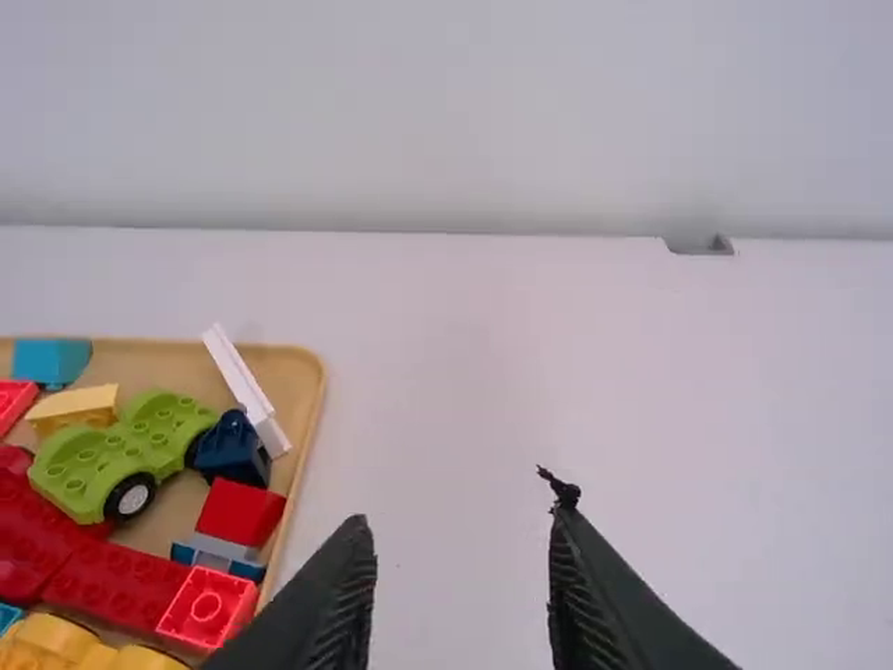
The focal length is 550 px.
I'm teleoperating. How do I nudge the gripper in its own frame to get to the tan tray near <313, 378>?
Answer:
Left by 4.1 inches, then down by 4.9 inches, then forward by 10.6 inches
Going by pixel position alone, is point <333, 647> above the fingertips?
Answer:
No
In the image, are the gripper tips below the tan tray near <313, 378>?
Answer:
Yes
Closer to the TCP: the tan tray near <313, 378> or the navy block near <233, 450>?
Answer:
The navy block
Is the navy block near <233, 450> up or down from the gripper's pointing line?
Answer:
Down
